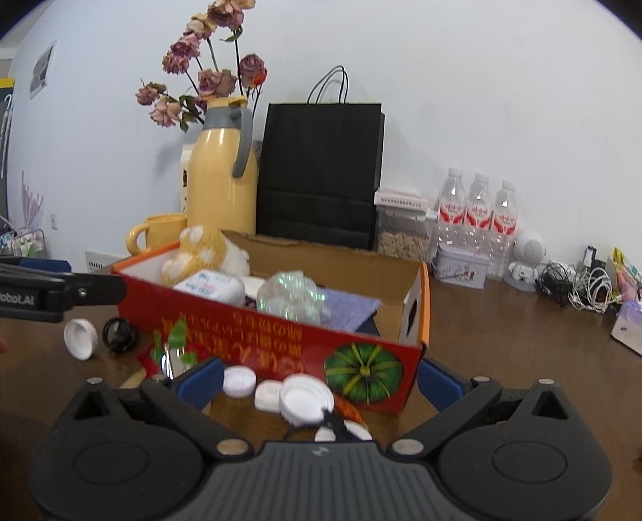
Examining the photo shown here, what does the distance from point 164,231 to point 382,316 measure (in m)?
0.435

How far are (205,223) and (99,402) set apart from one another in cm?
48.8

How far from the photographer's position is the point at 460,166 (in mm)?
579

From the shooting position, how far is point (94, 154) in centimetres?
86.7

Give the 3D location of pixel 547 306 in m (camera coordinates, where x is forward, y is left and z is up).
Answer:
(0.477, -0.455, -0.036)

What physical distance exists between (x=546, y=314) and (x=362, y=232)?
401 millimetres

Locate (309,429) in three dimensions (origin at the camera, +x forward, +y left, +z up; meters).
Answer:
(0.202, 0.009, -0.103)

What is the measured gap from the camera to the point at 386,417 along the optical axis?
0.221 m

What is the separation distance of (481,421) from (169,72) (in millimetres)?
807

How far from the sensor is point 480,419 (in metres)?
0.070

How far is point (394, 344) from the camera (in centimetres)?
19.6

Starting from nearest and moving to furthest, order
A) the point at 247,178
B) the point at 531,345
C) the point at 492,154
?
the point at 531,345 → the point at 247,178 → the point at 492,154

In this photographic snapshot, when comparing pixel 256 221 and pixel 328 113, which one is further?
pixel 256 221

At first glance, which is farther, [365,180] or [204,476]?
[365,180]

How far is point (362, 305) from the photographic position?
31.7 centimetres

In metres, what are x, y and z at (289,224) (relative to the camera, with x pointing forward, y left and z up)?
(0.623, 0.068, 0.137)

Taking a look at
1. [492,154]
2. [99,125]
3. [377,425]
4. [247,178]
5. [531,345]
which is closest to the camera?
[377,425]

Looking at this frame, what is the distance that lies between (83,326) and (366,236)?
1.648ft

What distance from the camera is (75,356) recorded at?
8.91 inches

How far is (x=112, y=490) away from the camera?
0.112ft

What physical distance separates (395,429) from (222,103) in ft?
1.838

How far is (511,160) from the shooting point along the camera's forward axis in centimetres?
53.4

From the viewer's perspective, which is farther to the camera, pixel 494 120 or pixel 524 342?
pixel 494 120
